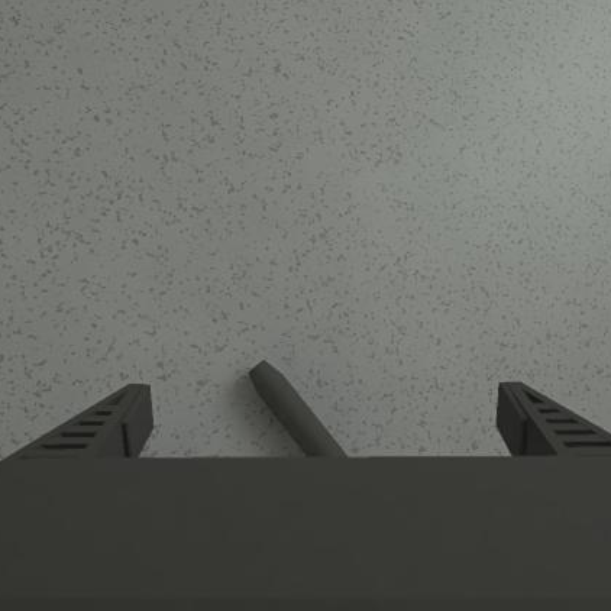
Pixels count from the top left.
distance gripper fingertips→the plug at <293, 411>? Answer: 3.4 centimeters
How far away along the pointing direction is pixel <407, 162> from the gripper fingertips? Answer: 9.4 centimeters
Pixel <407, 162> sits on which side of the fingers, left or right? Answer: right
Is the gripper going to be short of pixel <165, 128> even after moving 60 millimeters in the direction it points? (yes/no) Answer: yes
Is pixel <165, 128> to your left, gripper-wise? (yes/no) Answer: yes
